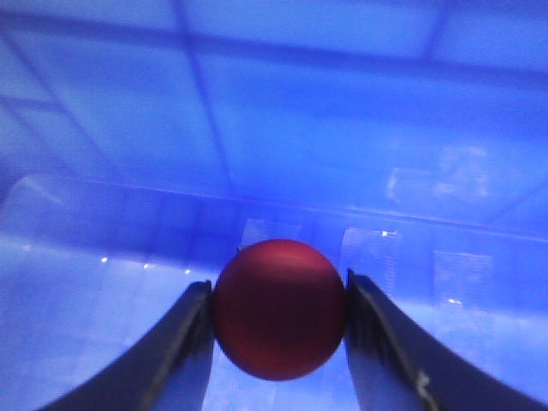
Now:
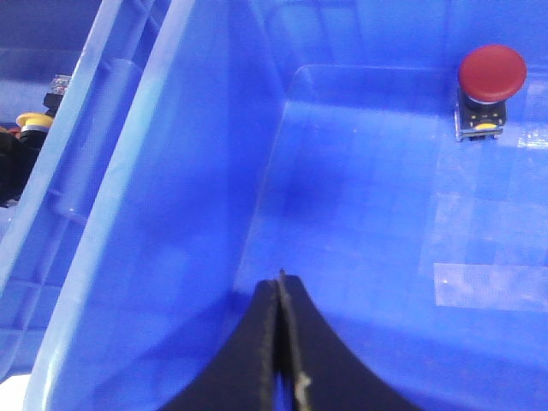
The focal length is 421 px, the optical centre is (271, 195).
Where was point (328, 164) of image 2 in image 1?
[46, 355]
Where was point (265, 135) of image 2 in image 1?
out of view
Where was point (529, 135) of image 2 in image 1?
hidden
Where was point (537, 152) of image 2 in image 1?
hidden
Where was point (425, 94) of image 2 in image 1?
[208, 235]
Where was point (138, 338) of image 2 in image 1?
out of view
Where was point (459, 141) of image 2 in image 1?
hidden
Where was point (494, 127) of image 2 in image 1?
hidden
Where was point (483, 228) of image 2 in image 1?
out of view
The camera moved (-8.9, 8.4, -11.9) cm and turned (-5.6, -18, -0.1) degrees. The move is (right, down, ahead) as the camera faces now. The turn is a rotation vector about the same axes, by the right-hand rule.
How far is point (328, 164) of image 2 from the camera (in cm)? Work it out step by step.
Same point in image 1: (46, 355)
Lens distortion: small
Corrected for the turn = (46, 355) rotated by (5.6, 18, 0.1) degrees = (200, 295)
Disparity in y = 295 - 164 = 131 px
Pixels from centre = 295 - 195 = 100 px
Depth = (focal length * move down - pixels from centre * move ahead) / disparity = (421 * 8.4 - 100 * (-11.9)) / 131 = (3536.4 - (-1190)) / 131 = 4726.4 / 131 = 36.1 cm
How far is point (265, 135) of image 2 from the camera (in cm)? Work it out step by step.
Same point in image 1: out of view, so can't triangulate
Estimated depth ≈ 36.6 cm
